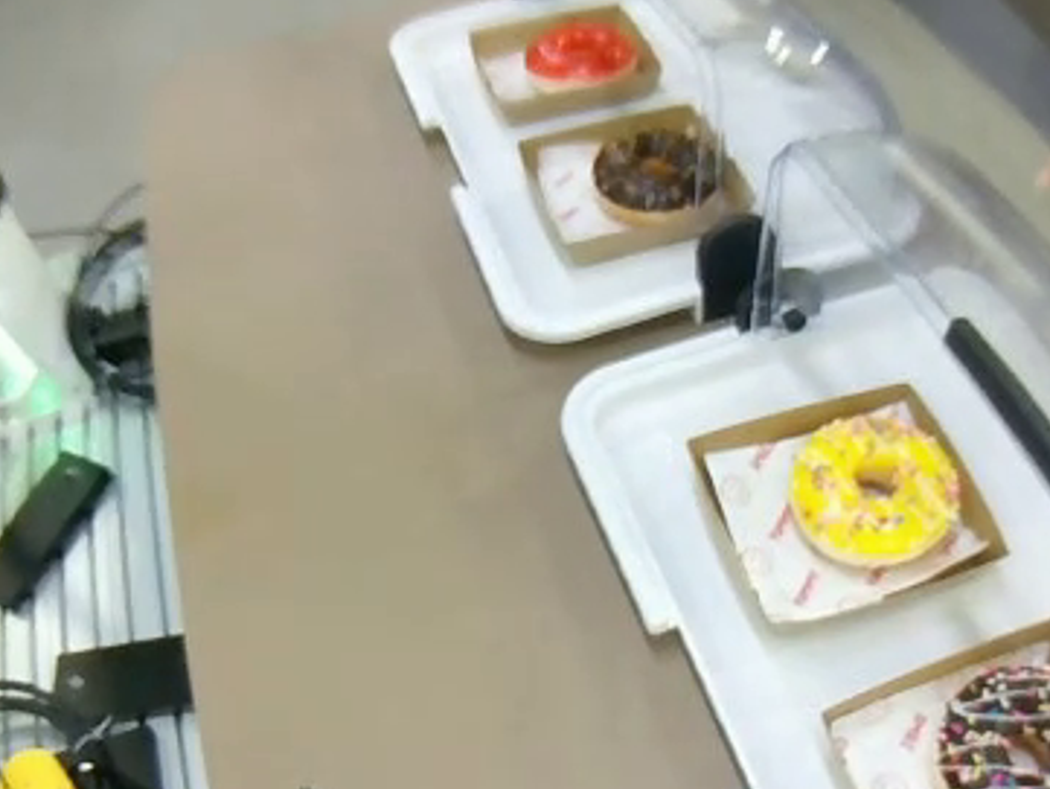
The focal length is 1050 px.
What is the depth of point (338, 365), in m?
0.699
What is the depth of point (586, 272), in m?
0.709
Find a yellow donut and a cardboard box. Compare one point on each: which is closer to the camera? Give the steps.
Yellow donut: pixel (874, 481), depth ~ 56.5 cm
Cardboard box: pixel (498, 48), depth ~ 86.8 cm
Comparison: 56.5 < 86.8
Closer to the camera: yellow donut
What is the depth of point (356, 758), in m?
0.542
